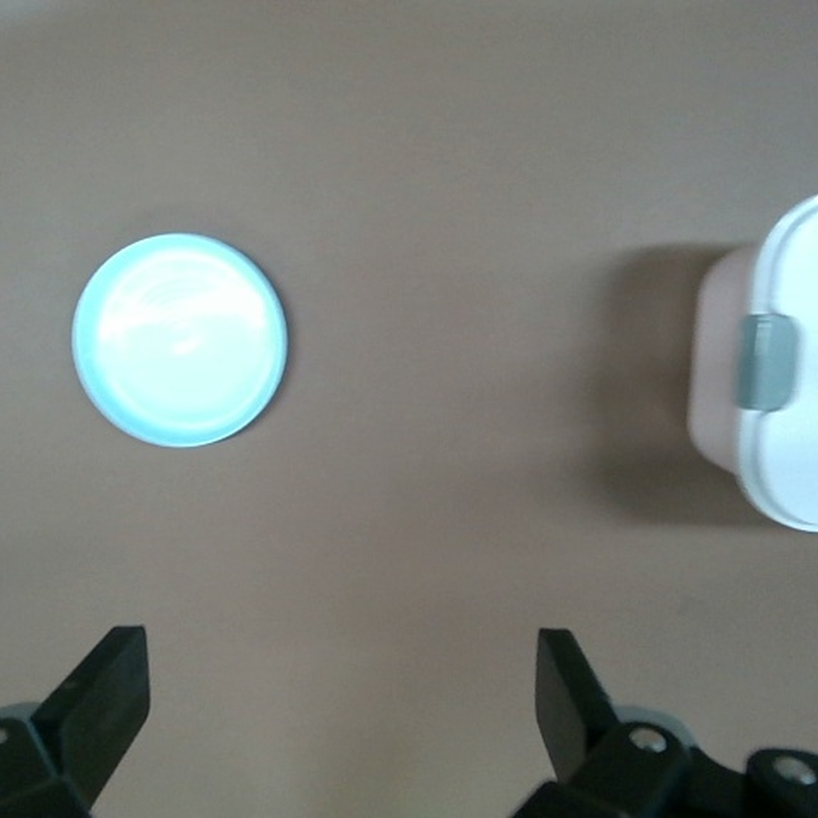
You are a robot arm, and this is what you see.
- the light blue plate width, estimated (mm): 191
- the light blue plate distance from lens (mm): 595
